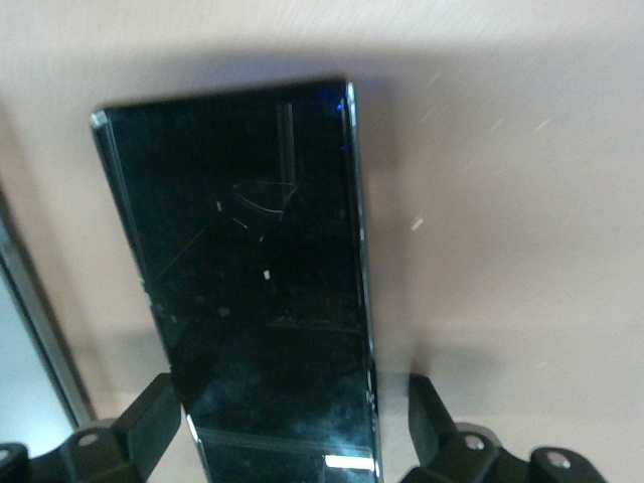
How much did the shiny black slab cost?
The photo can't tell me that.
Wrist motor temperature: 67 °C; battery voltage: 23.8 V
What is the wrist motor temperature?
67 °C
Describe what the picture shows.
A glossy black phone-like slab is on a pale beige surface between two black gripper fingers, with part of a dark-edged, bluish panel at the left.
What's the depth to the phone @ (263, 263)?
~0.110m
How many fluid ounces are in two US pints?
32 fluid ounces
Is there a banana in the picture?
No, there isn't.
